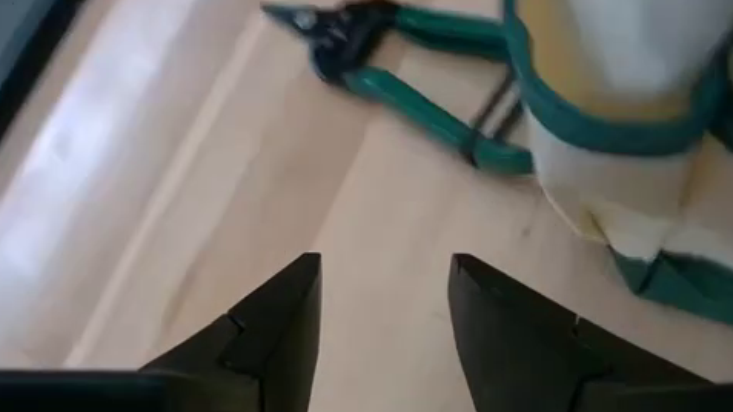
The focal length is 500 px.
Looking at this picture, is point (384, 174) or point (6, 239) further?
point (6, 239)

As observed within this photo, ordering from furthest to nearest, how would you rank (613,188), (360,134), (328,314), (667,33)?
(360,134) > (328,314) > (613,188) > (667,33)

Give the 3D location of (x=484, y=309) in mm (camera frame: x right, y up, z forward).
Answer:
(20, -18, 87)

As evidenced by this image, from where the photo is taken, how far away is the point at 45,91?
309mm

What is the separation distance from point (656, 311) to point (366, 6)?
0.168 metres

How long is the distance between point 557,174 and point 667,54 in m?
0.042

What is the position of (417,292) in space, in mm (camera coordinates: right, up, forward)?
(19, -32, 189)

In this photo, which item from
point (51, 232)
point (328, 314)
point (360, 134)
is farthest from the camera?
point (51, 232)

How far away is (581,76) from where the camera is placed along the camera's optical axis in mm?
85

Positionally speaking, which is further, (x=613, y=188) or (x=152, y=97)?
(x=152, y=97)

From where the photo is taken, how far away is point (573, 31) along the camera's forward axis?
3.35 inches

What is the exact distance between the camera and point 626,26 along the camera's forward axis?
0.241 ft

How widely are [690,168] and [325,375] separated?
0.469ft

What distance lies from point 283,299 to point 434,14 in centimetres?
17.2

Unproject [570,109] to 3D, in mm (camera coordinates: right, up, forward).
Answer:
(35, 17, 87)

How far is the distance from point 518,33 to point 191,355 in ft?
0.260

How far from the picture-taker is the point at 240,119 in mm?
244

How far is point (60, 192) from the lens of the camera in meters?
0.273

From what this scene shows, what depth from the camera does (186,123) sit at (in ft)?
0.839

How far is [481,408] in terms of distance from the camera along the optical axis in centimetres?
9.0

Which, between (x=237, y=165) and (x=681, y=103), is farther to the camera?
(x=237, y=165)

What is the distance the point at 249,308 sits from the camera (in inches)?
2.98
